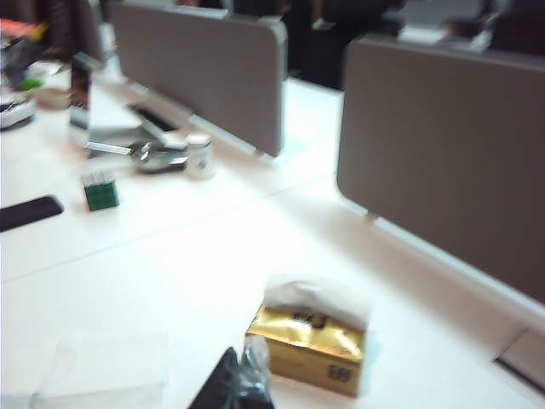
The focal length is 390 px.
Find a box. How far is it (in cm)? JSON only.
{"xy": [318, 353], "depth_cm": 42.2}
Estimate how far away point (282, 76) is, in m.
0.885
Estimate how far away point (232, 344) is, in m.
0.499
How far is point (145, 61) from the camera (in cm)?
147.4
